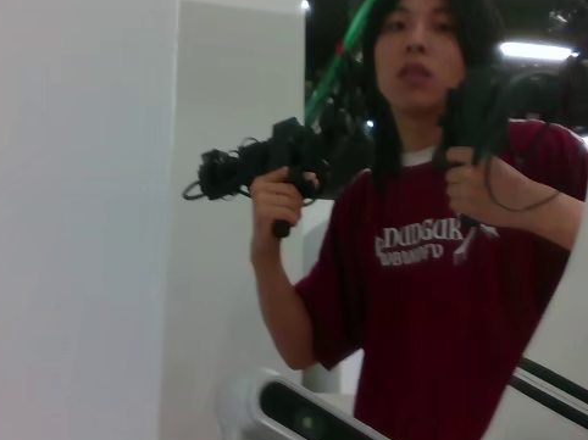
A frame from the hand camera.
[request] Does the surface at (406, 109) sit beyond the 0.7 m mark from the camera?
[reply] yes
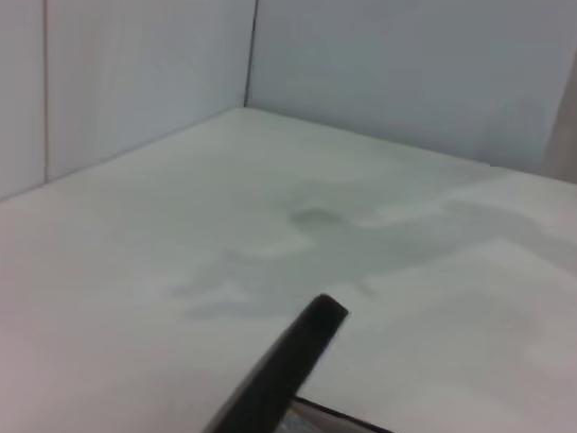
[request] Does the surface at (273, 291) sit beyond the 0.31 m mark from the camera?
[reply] yes
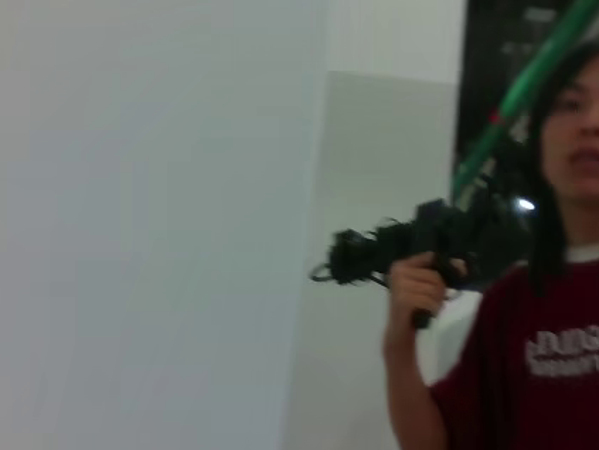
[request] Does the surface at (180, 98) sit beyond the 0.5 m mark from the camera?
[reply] yes
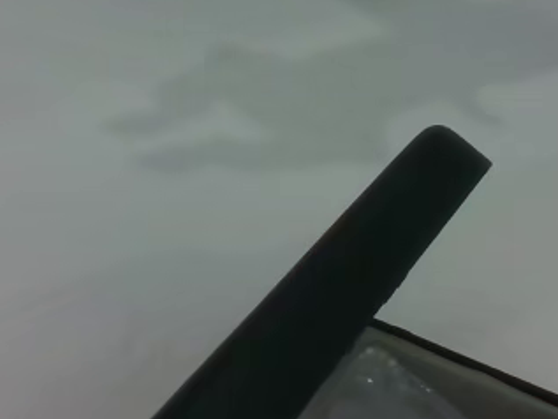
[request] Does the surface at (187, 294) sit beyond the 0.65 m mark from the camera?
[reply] no
